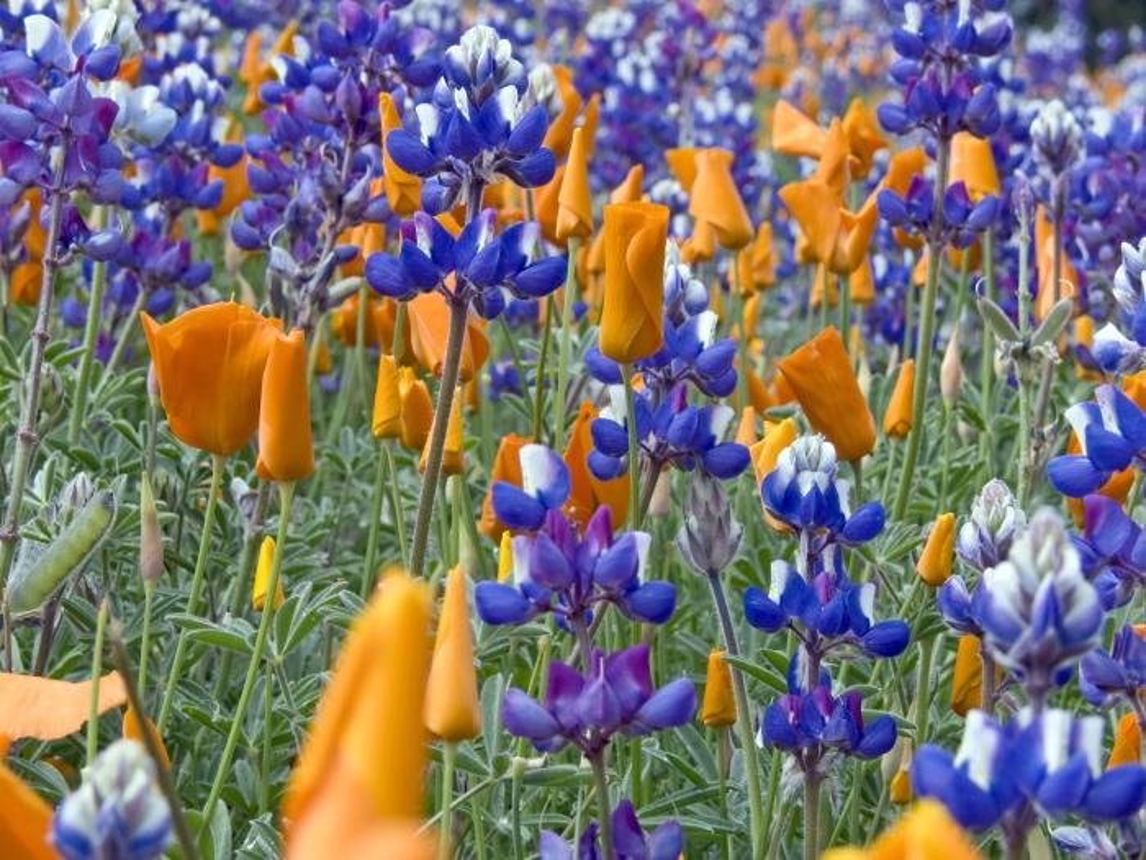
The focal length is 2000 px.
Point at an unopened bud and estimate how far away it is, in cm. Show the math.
Pixel: (149, 534)
Edges: (144, 472), (153, 580)
Span in the image = √((153 - 144)² + (580 - 472)²) = 108 px
Real span ≈ 2.4 cm
Distance from the camera = focal length · real span / span in the image = 2000 · 2.4 / 108 = 44.4 cm
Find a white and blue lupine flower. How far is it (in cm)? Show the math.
Pixel: (1040, 606)
Edges: (1038, 700), (1043, 508)
Span in the image = √((1043 - 1038)² + (700 - 508)²) = 192 px
Real span ≈ 3.0 cm
Distance from the camera = focal length · real span / span in the image = 2000 · 3.0 / 192 = 31.2 cm
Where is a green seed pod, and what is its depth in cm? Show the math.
Pixel: (59, 556)
Edges: (9, 610), (113, 495)
Span in the image = √((113 - 9)² + (610 - 495)²) = 155 px
Real span ≈ 3.5 cm
Distance from the camera = focal length · real span / span in the image = 2000 · 3.5 / 155 = 45.2 cm
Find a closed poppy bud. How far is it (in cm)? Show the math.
Pixel: (454, 669)
Edges: (452, 742), (457, 565)
Span in the image = √((457 - 452)² + (742 - 565)²) = 177 px
Real span ≈ 3.2 cm
Distance from the camera = focal length · real span / span in the image = 2000 · 3.2 / 177 = 36.2 cm
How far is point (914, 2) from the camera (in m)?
0.657
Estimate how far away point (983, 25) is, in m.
0.650
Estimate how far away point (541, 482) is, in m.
0.396
